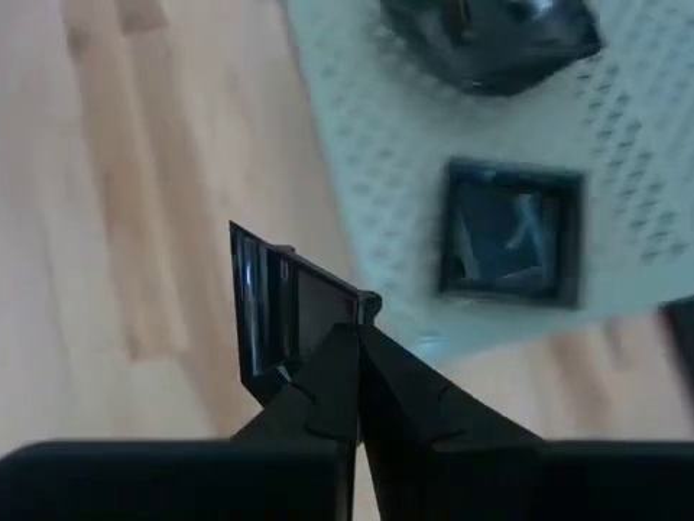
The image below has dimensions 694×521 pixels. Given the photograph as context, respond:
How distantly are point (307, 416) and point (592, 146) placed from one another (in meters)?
0.240

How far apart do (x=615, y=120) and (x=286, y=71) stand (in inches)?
9.74

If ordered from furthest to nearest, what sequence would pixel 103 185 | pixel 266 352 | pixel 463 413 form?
pixel 103 185 > pixel 266 352 > pixel 463 413

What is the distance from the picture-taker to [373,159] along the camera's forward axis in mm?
237

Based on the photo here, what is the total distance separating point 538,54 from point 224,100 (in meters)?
0.246

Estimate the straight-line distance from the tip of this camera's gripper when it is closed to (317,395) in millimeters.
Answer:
40

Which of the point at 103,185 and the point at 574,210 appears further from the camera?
the point at 103,185

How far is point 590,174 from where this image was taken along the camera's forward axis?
9.68 inches

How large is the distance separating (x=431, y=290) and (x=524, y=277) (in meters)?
0.043

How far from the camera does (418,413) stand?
6.6 cm

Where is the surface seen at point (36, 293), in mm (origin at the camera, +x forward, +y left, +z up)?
(335, 236, -25)

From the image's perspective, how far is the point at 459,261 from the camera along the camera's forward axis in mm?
226

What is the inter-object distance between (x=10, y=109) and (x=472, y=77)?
35.9 cm

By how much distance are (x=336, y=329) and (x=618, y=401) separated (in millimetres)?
347

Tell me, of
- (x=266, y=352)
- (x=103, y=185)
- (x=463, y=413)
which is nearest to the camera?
(x=463, y=413)

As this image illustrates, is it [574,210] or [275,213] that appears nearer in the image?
[574,210]

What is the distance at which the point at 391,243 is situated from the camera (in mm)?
229

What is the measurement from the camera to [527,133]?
247 millimetres

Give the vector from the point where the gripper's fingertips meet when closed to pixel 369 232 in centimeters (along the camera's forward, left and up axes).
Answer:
(12.0, -0.8, 3.3)

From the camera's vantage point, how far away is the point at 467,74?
226mm

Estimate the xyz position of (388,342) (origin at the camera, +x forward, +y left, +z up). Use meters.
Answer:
(0.095, -0.008, -0.017)

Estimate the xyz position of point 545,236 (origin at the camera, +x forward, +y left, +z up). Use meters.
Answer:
(0.230, -0.094, 0.011)

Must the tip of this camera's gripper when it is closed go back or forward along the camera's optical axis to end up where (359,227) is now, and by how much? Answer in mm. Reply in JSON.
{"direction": "forward", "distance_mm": 120}

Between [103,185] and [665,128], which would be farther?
[103,185]

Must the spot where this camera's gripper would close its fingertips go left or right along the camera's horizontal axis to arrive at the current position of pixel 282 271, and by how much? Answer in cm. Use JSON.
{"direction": "left", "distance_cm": 2.1}

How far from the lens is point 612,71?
0.846ft

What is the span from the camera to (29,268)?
0.338m
